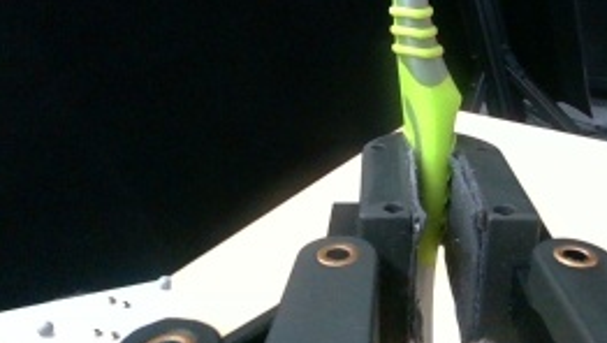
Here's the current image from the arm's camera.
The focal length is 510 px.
**Question:** In the actual world, pixel (427, 168) is how far from pixel (434, 82)?
A) 16 mm
B) 69 mm
C) 34 mm
**Answer:** A

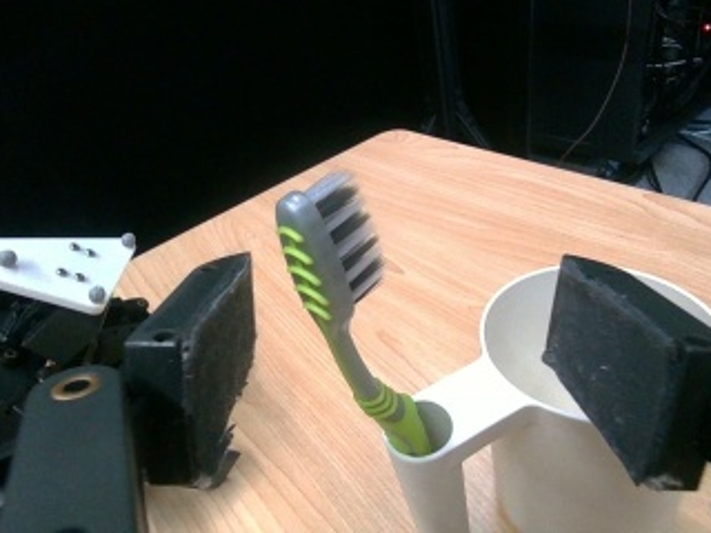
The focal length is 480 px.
**Question:** In the actual world, pixel (56, 132) is how far from pixel (561, 23)?
A) 384 mm
B) 838 mm
C) 1237 mm
D) 567 mm
**Answer:** C

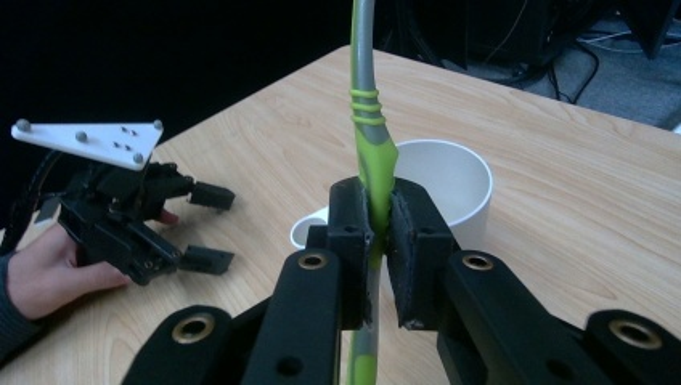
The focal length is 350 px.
**Question:** In the actual world, pixel (660, 121) is how far from pixel (127, 31)?
A) 1627 mm
B) 759 mm
**Answer:** A

